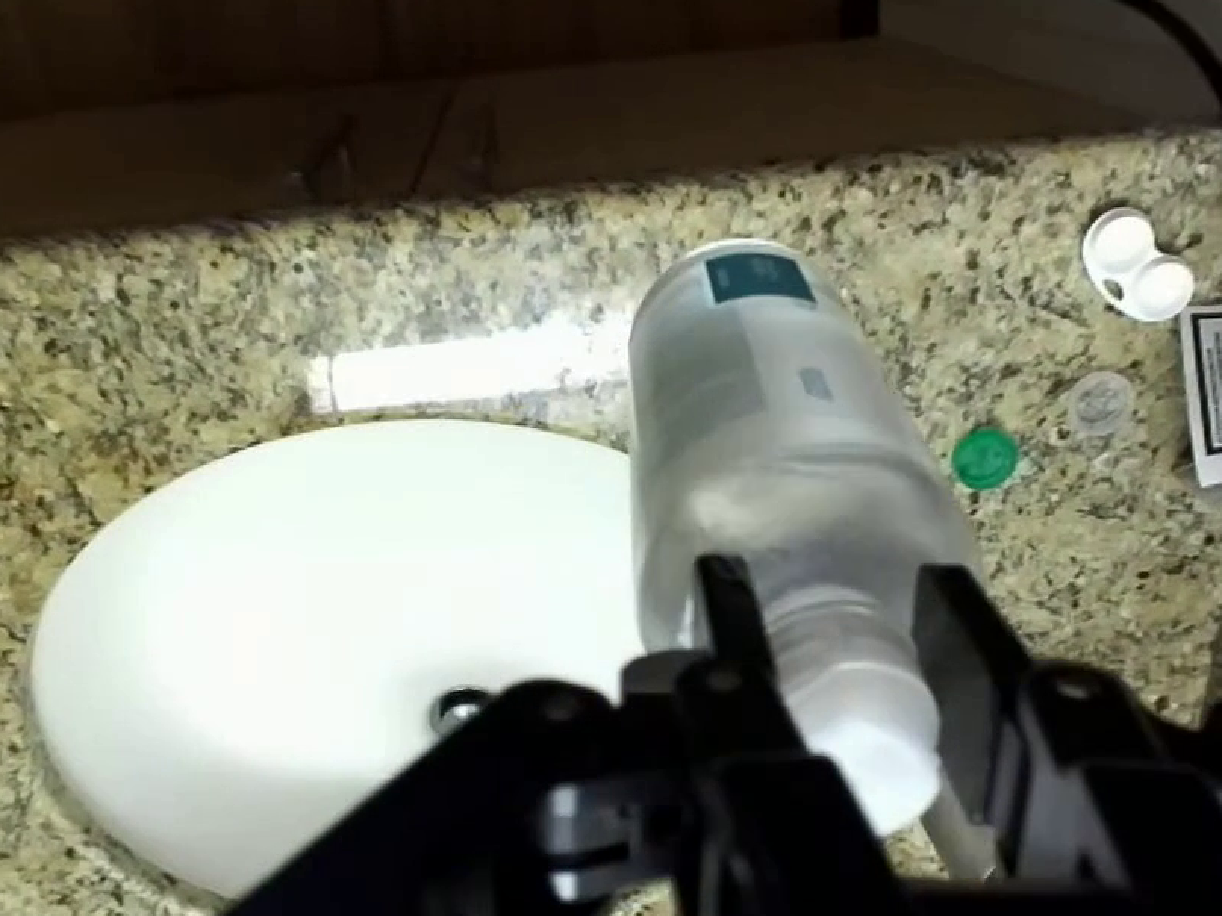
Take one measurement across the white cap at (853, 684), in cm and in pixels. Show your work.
Physical size ≈ 3.6 cm
Endpoints: (815, 587), (908, 822)
Apparent size = √((908 − 815)² + (822 − 587)²) = 253 px
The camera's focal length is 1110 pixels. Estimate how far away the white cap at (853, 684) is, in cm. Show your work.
Distance = focal length × physical size / apparent size = 1110 × 3.6 / 253 = 15.8 cm
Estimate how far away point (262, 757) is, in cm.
62.8
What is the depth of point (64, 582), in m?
0.557
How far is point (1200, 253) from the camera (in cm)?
51.7
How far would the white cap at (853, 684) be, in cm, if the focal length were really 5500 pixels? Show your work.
Distance = focal length × physical size / apparent size = 5500 × 3.6 / 253 = 78.3 cm
